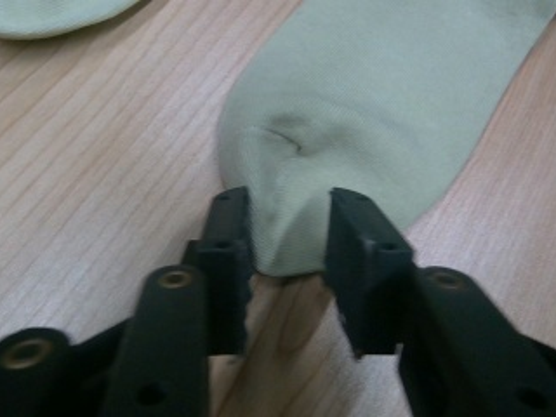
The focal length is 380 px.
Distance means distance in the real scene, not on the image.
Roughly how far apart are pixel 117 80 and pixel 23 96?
3.1 cm

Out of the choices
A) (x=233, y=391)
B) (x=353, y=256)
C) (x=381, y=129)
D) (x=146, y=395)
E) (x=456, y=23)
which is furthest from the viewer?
(x=456, y=23)

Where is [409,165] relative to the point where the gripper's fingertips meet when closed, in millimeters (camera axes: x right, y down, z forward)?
(39, -21, 7)

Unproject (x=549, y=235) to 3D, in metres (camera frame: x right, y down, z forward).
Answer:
(0.084, 0.008, 0.122)

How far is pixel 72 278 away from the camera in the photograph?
103 millimetres

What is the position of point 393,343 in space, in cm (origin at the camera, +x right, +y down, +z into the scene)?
(2.2, 2.6, 7.5)

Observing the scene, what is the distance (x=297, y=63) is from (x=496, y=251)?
8.8 cm

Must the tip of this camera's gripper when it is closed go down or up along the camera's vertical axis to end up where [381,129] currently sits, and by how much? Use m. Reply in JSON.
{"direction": "up", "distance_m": 0.033}

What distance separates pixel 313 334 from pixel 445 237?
51 millimetres

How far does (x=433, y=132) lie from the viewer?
126mm

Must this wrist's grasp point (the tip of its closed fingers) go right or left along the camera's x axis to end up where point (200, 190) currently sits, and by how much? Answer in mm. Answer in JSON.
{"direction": "left", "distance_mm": 26}

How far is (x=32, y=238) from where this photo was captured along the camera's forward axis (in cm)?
10.5

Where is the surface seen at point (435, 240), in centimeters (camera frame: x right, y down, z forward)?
(4.7, 1.0, 11.8)

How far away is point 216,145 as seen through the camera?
0.395ft

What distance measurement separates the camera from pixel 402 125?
4.93 inches

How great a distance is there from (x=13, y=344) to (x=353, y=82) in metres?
0.119

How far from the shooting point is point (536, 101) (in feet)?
0.453

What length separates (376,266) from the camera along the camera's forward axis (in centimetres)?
7.1

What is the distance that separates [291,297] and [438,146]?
68 mm

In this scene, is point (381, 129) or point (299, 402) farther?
point (381, 129)

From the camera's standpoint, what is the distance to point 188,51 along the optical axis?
0.131 m

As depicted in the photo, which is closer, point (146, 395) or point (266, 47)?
point (146, 395)

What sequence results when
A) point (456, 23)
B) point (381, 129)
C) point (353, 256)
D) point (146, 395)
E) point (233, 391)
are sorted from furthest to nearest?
point (456, 23), point (381, 129), point (233, 391), point (353, 256), point (146, 395)

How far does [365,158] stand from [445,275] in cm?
4.5

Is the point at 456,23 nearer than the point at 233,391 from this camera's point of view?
No

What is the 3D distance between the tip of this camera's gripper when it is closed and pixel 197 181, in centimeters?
3.2

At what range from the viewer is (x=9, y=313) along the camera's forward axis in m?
0.098
